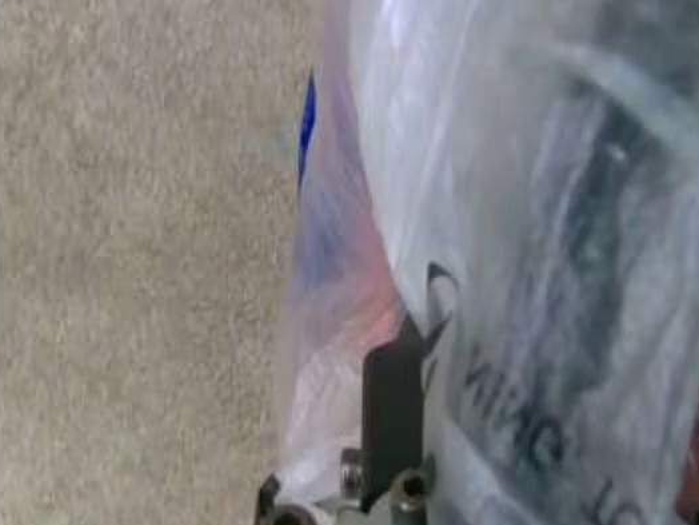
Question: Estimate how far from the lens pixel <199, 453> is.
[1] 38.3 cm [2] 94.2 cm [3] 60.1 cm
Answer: [1]

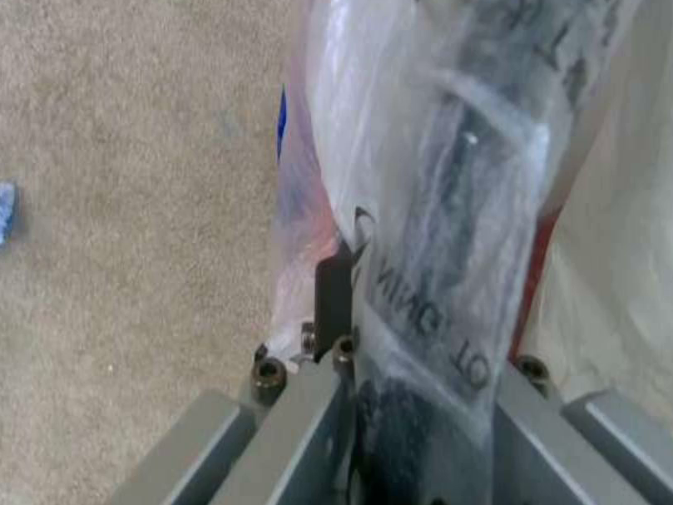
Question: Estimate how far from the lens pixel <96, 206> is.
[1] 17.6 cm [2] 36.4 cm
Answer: [2]

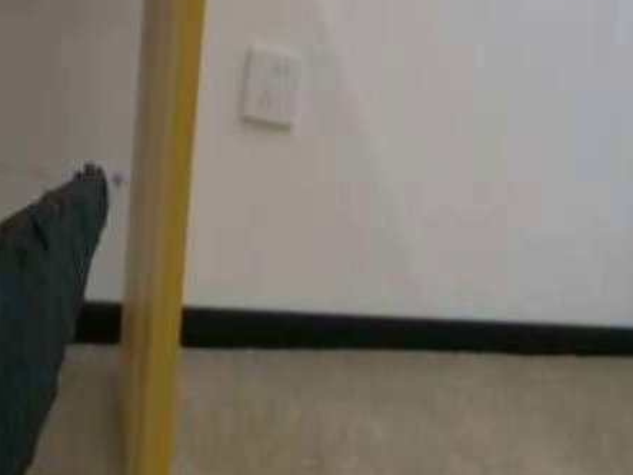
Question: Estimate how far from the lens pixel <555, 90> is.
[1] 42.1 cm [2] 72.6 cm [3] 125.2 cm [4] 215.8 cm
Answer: [3]

